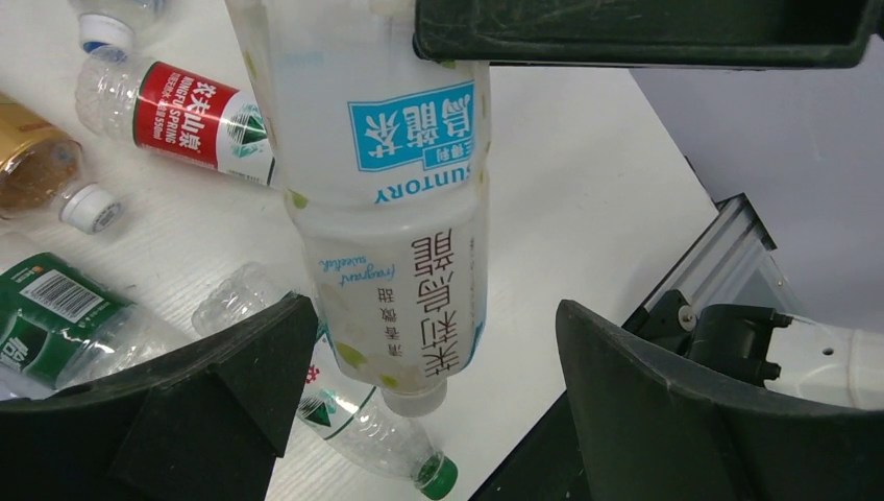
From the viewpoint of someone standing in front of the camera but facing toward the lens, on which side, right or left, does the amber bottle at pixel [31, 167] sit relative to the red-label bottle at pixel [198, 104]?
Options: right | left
right
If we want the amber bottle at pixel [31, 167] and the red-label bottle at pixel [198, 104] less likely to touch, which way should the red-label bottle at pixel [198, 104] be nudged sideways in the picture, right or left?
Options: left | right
right
